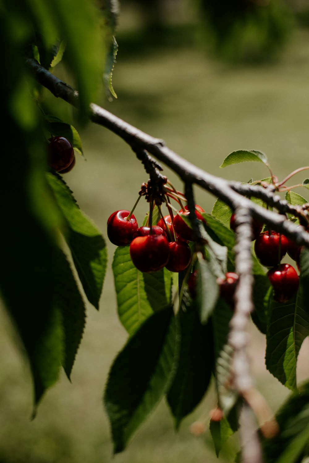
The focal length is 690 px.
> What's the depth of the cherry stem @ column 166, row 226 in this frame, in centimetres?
43.6 centimetres
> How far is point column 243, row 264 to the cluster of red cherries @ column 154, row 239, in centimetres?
10.3 centimetres
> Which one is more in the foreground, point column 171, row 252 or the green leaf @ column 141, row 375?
The green leaf @ column 141, row 375
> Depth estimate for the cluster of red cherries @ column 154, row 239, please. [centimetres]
40.7 centimetres
